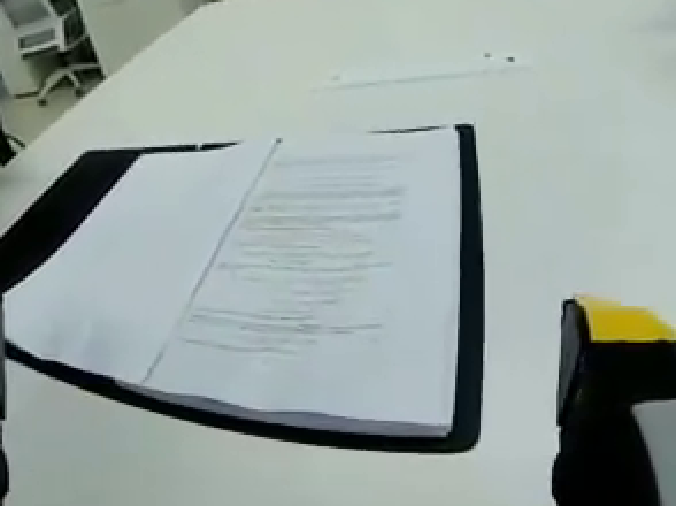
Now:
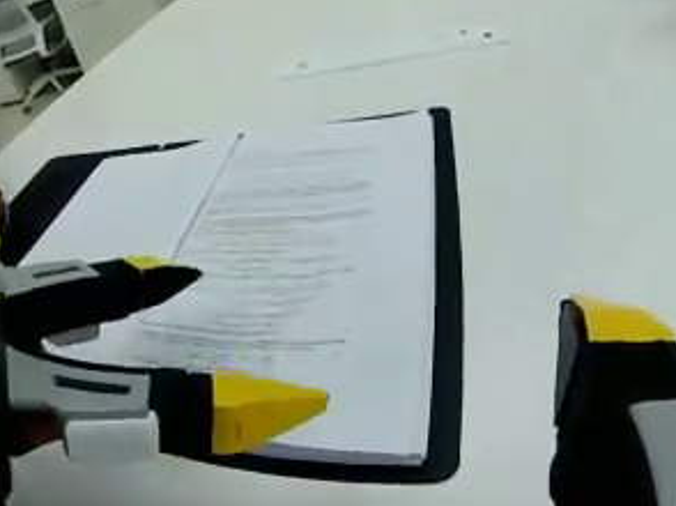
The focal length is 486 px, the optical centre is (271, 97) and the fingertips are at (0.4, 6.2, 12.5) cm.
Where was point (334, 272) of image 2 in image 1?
[369, 267]
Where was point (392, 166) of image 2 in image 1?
[421, 176]
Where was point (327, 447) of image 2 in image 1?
[360, 418]
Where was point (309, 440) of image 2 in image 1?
[345, 412]
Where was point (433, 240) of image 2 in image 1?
[459, 243]
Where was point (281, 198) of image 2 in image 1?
[319, 200]
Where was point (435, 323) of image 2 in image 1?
[460, 315]
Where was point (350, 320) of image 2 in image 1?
[385, 310]
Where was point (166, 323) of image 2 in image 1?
[212, 308]
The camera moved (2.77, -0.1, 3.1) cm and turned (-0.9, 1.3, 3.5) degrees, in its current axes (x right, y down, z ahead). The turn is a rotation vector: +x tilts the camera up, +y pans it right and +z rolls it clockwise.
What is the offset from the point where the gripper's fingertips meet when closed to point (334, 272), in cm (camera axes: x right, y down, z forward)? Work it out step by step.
In image 1: (369, 267)
Lens distortion: too large to triangulate
Estimated depth: about 28.3 cm
Right of the camera: about 3.8 cm
Down from the camera: about 10.8 cm
Offset = (right, down, depth) - fingertips = (3.8, 10.8, 28.3) - (0.4, 6.2, 12.5) = (3.4, 4.6, 15.8) cm
If I closed now, would that point be between the fingertips? no
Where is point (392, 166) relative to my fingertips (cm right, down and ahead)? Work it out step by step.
In image 1: (421, 176)
Lens distortion: too large to triangulate
Estimated depth: about 35.9 cm
Right of the camera: about 9.1 cm
Down from the camera: about 5.3 cm
Offset = (right, down, depth) - fingertips = (9.1, 5.3, 35.9) - (0.4, 6.2, 12.5) = (8.7, -0.9, 23.4) cm
If I closed now, would that point be between the fingertips? no
